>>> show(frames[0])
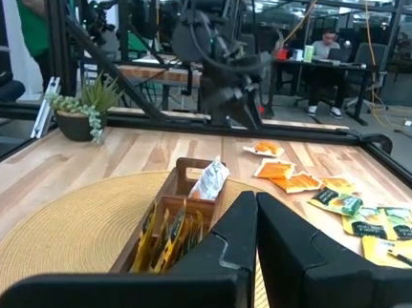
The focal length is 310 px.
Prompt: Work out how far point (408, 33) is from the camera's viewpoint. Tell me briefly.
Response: I'd say 13.4 ft.

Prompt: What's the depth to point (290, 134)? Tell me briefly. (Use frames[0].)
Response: Close to 2.5 ft.

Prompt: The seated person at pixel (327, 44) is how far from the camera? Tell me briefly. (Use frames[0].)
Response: Depth: 12.0 ft.

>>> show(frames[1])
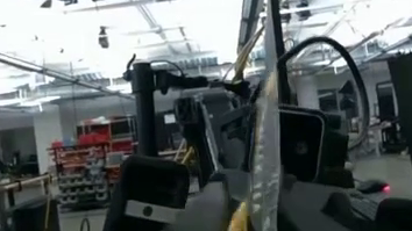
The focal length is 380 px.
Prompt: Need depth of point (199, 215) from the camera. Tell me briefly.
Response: Point (199, 215) sits about 0.3 ft away.

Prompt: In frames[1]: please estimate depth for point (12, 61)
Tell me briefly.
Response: Roughly 16.2 ft.

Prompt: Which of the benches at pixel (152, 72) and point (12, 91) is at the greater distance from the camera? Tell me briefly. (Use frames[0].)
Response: It would be point (12, 91).

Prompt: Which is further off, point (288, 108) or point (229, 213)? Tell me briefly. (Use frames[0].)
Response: I'd go with point (288, 108).

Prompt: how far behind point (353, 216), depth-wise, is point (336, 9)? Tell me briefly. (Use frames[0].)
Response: The gap is 11.7 ft.

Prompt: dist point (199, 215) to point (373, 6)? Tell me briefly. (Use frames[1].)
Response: The distance is about 15.8 ft.

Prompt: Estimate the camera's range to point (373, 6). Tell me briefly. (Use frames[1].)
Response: 14.2 ft.

